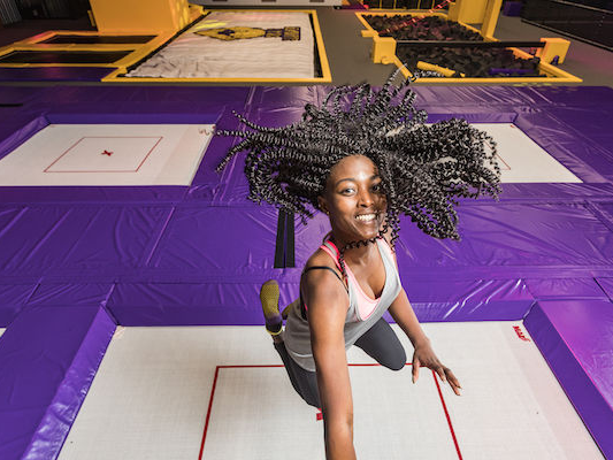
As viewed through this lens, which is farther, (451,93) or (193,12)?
(193,12)

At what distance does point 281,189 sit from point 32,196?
2.40m

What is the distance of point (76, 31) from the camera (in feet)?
24.4

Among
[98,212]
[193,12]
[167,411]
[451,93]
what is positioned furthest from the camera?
[193,12]

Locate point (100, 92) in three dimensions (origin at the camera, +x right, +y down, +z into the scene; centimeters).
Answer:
(-255, -170, 431)

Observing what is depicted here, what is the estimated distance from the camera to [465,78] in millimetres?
4679

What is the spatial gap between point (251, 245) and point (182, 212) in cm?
64

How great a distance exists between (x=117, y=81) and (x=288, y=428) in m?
4.85

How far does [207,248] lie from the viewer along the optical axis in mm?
2168

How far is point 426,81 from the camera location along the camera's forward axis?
4.63 metres

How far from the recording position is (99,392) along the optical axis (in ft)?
5.39

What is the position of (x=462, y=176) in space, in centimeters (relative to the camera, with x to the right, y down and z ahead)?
(52, -18, 113)

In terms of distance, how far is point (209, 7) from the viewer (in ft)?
34.7

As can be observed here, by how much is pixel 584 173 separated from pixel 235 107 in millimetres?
3466

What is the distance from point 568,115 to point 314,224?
11.1 ft

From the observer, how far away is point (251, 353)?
179 centimetres

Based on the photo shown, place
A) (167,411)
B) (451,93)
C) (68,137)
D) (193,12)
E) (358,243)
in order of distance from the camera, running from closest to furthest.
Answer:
(358,243) < (167,411) < (68,137) < (451,93) < (193,12)

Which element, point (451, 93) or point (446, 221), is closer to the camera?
point (446, 221)

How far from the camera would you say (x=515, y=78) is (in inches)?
184

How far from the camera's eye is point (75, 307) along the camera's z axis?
183 cm

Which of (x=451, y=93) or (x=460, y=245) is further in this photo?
(x=451, y=93)

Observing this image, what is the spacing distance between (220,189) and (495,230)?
1.99 metres

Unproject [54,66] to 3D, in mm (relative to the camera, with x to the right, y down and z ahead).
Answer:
(-3668, -2387, 5086)
